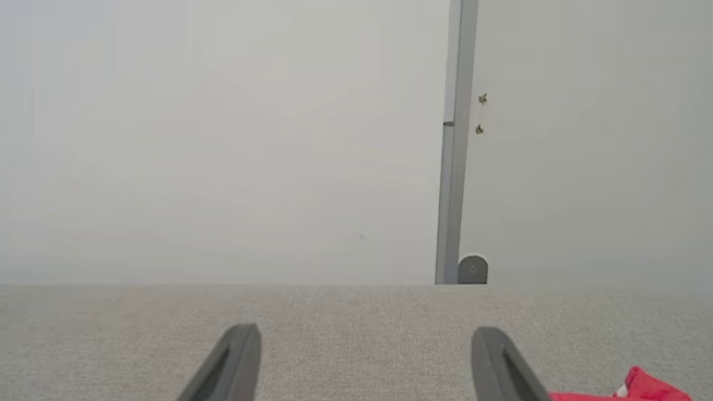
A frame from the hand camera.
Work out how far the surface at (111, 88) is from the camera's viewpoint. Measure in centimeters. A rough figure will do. 65 cm
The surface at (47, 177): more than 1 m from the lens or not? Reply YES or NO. NO
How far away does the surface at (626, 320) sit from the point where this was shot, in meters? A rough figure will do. 0.44 m
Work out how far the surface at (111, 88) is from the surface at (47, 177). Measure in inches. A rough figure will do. 6 in
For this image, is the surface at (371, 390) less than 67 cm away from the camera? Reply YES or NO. YES
